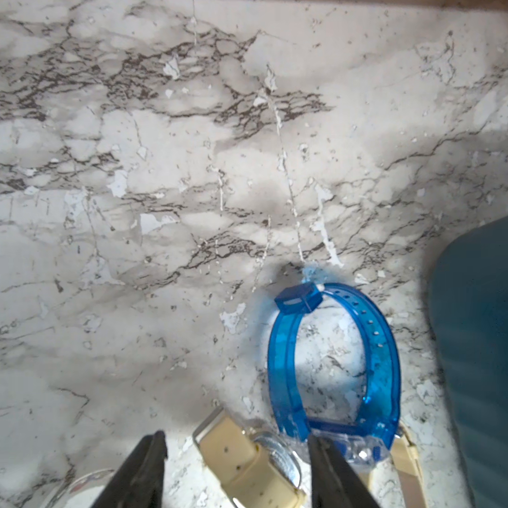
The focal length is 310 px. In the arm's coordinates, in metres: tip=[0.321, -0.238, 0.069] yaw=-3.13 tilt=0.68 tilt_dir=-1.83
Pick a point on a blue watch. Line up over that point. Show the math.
Blue watch: at (364, 439)
Going straight down, the gripper lands at: (210, 409)
Offset right in the picture ≈ 0.067 m
Offset up in the picture ≈ -0.011 m
Picture right, in the arm's axes = (cos(yaw), sin(yaw)) = (cos(-3.13), sin(-3.13)) = (-1.000, -0.012)
Picture up, in the arm's axes = (-sin(yaw), cos(yaw)) = (0.012, -1.000)
Move = offset right * picture right + offset up * picture up = 0.067 * (-1.000, -0.012) + (-0.011) * (0.012, -1.000) = (-0.067, 0.010) m
Target = tip + move = (0.321, -0.238) + (-0.067, 0.010) = (0.254, -0.228) m
Length of the move = sqrt((-0.067)^2 + 0.010^2) = 0.068 m
Already lined up (within 0.02 m)? 0.068 >= 0.02, so no
